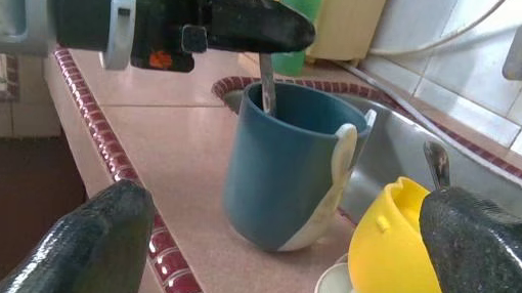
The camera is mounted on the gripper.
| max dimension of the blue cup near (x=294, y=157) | 11.6 cm |
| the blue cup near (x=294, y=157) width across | 7.6 cm |
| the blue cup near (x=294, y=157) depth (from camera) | 23.4 cm |
